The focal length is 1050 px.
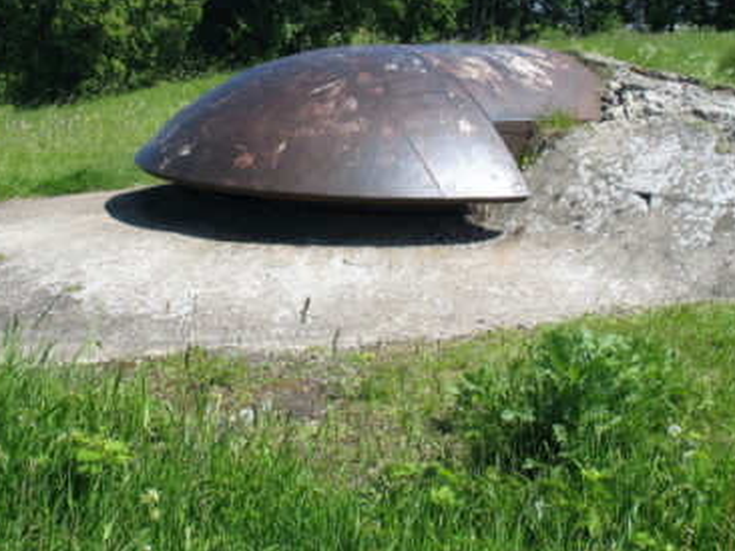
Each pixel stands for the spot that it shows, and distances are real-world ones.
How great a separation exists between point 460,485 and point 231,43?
90.8 ft

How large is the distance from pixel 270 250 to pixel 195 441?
266 centimetres

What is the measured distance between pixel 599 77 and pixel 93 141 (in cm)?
570

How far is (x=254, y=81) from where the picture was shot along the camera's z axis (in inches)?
248

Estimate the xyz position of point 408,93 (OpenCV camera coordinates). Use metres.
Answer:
(0.23, -1.02, 5.86)

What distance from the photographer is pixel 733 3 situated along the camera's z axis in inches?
1973

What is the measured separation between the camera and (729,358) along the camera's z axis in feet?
13.6

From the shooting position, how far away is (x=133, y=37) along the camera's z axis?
25264mm

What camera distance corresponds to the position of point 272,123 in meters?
5.78

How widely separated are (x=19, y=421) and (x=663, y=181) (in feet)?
14.0

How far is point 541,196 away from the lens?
614cm

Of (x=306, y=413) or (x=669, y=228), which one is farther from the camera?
(x=669, y=228)

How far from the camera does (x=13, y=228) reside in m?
5.92

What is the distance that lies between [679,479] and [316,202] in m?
3.14

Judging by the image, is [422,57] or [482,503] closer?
[482,503]

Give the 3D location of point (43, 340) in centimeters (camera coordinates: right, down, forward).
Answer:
(-130, 26, 419)

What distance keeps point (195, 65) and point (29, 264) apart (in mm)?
22441

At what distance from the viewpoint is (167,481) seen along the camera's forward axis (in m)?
2.61

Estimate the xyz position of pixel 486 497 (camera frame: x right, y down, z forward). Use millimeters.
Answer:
(313, 582, 2818)

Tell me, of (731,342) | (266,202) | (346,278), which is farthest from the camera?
(266,202)

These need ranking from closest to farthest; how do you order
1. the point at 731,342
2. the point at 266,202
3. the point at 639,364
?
the point at 639,364
the point at 731,342
the point at 266,202

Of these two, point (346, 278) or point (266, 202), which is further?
point (266, 202)

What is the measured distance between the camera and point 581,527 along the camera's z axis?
2.68 m
